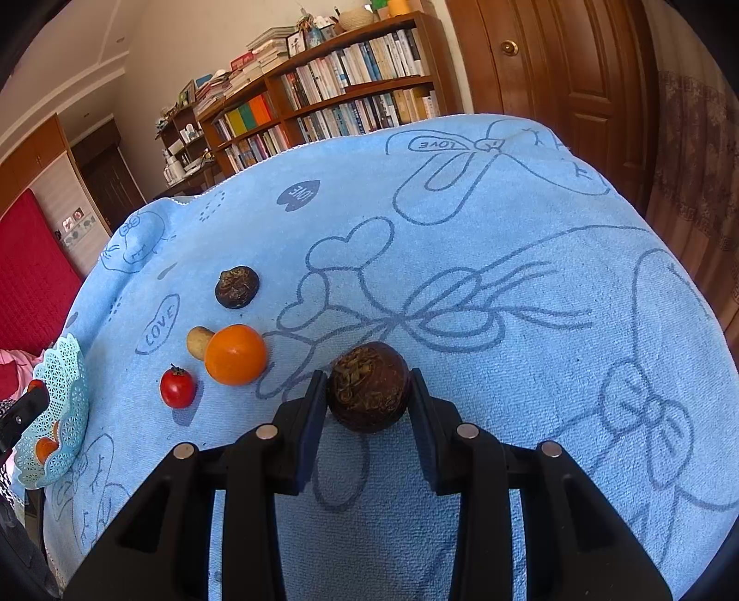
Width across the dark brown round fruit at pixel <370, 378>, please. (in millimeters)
Roughly 33 millimeters.
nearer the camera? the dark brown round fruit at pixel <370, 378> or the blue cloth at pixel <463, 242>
The dark brown round fruit.
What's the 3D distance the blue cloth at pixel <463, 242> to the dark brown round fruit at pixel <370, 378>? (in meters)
Roughly 0.133 meters.
